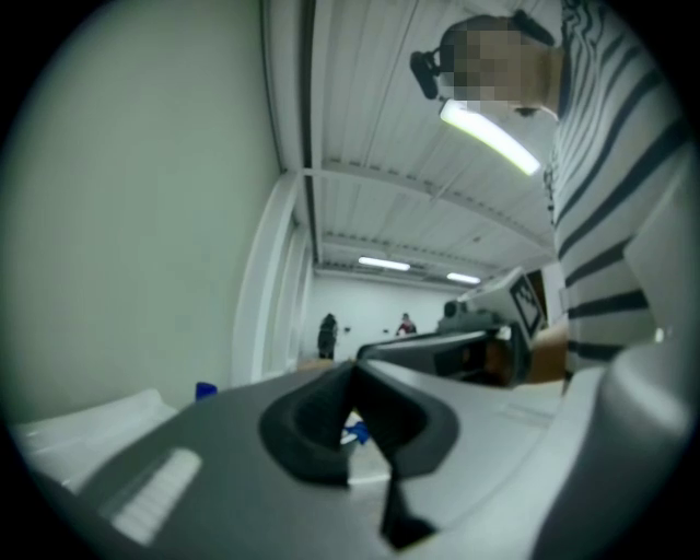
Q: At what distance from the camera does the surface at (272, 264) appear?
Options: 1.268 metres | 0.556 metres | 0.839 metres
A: 1.268 metres
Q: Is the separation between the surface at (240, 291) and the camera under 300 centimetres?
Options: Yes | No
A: Yes
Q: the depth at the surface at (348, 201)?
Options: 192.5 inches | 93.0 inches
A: 93.0 inches
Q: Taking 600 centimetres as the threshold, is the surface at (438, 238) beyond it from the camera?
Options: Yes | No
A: No
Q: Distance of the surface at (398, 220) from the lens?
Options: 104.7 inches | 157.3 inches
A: 104.7 inches
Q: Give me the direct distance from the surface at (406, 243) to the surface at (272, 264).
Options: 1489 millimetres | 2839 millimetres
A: 2839 millimetres
